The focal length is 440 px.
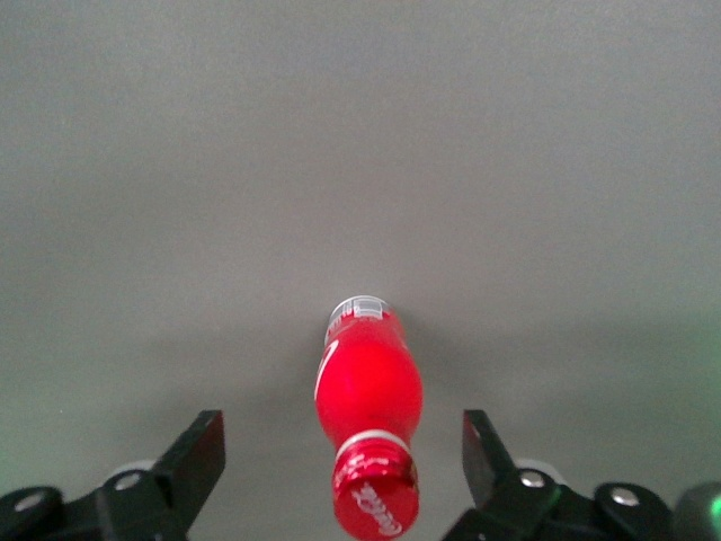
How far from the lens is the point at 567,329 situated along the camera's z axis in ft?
1.06

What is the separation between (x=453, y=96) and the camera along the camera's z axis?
29.0 centimetres

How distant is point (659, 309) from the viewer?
319 millimetres

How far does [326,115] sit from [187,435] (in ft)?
0.75

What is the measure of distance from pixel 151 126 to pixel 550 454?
38.4 cm

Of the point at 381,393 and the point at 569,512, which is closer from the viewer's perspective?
the point at 569,512

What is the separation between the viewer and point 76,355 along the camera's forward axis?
0.33 metres

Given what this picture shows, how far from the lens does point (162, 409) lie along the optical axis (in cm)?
33.5

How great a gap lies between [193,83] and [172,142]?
0.136 feet

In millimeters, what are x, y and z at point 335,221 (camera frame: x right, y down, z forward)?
(-22, -35, 307)

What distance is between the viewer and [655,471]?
0.34 meters

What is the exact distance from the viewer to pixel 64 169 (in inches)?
11.81

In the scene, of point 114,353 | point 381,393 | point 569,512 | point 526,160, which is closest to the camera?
point 569,512

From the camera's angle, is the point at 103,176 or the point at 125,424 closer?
the point at 103,176

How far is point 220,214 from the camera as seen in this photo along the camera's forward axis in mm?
306

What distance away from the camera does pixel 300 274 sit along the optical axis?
314 millimetres

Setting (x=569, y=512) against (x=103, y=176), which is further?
(x=103, y=176)

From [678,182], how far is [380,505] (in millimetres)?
305

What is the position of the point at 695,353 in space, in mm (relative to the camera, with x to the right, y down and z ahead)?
(250, 62, 326)

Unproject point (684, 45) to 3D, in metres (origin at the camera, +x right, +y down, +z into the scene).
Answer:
(0.210, -0.148, 0.283)

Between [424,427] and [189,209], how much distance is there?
23.9cm

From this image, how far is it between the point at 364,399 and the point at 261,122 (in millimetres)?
206

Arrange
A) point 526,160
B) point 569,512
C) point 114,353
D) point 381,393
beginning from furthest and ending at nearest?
point 114,353, point 526,160, point 381,393, point 569,512
